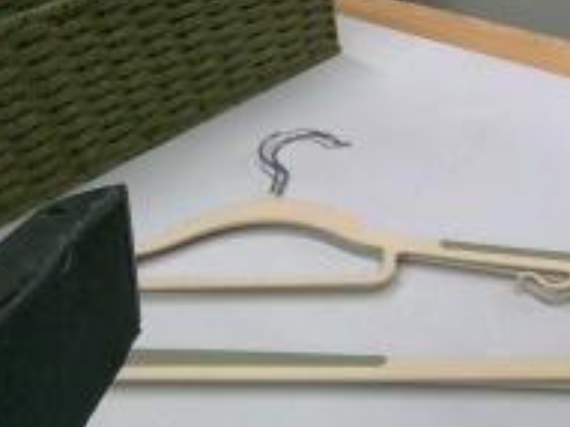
Euclidean distance the table near (514,156) to the point at (302,323): 17.6cm
the table near (514,156) rearward offset from the point at (413,288): 6.7cm
depth at the point at (314,347): 30.7cm
the point at (434,246) distance from viewpoint: 34.0cm
